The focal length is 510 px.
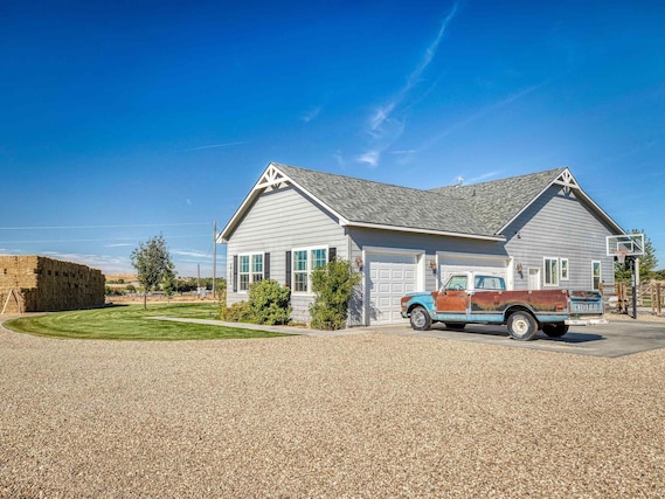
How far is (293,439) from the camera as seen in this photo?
5015 millimetres

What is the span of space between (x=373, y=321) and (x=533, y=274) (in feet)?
31.0

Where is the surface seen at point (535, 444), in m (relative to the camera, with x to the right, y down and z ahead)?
(1.95, 1.87, 4.87)

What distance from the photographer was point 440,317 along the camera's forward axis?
48.5 ft

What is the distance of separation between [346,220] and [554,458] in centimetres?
1172

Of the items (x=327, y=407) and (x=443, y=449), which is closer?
(x=443, y=449)

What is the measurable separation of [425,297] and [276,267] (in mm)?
6242

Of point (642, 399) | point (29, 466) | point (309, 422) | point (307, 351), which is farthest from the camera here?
point (307, 351)

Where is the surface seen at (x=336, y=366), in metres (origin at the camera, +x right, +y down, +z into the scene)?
(0.06, 2.12, 9.26)

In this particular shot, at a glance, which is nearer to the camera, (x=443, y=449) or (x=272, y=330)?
(x=443, y=449)

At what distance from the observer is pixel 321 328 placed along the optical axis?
15.9 meters

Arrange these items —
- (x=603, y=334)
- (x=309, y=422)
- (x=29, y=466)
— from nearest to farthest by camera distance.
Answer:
1. (x=29, y=466)
2. (x=309, y=422)
3. (x=603, y=334)

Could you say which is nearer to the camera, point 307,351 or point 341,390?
point 341,390

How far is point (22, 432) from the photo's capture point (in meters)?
5.31

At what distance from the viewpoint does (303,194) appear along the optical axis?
18040mm

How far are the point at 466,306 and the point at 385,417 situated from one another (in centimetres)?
883

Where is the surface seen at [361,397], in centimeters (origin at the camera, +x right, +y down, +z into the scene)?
(39, 197, 677)

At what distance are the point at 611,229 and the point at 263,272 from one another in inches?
736

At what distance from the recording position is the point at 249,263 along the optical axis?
20731 mm

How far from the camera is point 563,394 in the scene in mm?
6986

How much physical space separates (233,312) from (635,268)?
1675cm

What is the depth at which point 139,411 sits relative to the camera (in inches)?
241

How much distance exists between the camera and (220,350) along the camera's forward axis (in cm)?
1151
